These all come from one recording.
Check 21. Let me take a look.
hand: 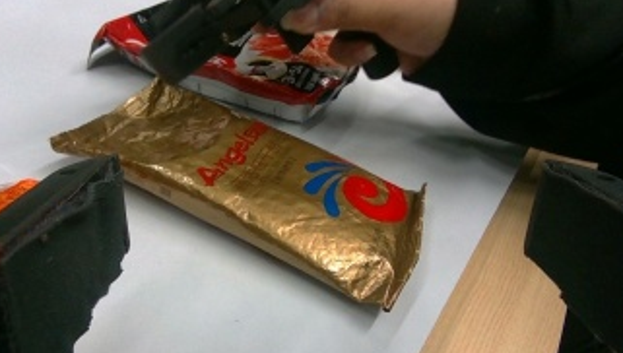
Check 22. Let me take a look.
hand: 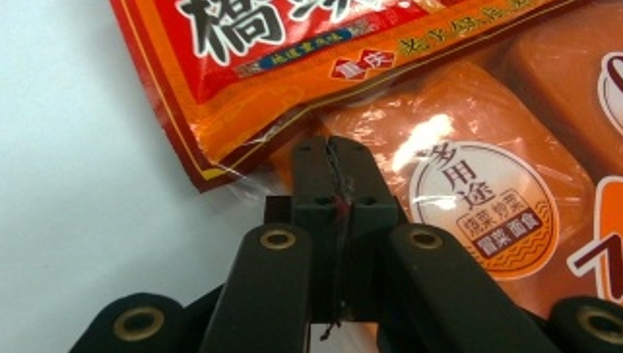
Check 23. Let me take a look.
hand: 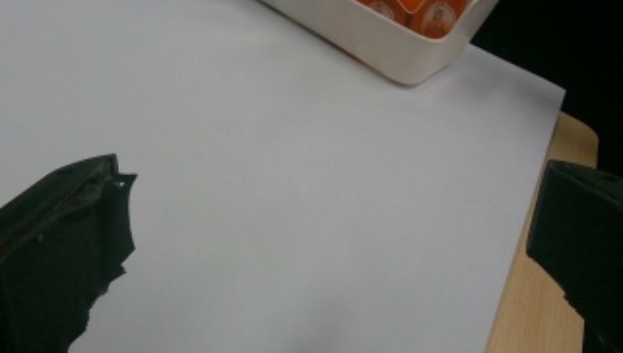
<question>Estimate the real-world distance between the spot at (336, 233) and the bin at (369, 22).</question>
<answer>Estimated: 21.1 cm.</answer>
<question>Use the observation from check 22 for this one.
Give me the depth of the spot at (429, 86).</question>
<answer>The depth is 11.8 cm.</answer>
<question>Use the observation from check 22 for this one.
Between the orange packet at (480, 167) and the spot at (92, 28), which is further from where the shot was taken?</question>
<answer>The spot at (92, 28), by depth.</answer>
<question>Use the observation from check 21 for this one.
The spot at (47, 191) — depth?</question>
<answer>About 6.9 cm.</answer>
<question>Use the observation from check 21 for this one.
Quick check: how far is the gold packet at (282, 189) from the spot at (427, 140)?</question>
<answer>It's about 16.4 cm.</answer>
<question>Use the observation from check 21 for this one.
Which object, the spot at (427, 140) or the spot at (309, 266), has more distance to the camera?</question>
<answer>The spot at (427, 140) is further.</answer>
